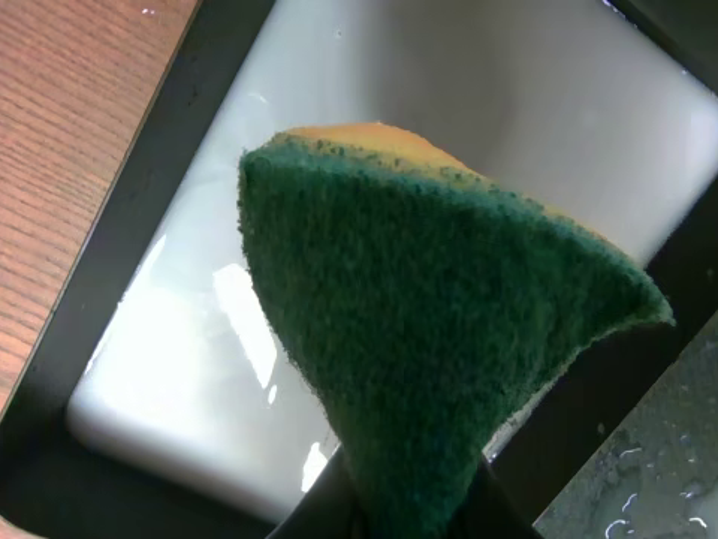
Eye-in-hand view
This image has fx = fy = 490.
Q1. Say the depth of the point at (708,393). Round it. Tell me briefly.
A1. 21 centimeters, roughly.

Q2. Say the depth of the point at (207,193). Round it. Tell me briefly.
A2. 18 centimeters, roughly.

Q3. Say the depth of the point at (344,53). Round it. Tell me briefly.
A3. 17 centimeters, roughly.

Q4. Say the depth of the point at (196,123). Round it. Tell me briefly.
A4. 17 centimeters, roughly.

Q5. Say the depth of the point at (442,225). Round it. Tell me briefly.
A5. 6 centimeters, roughly.

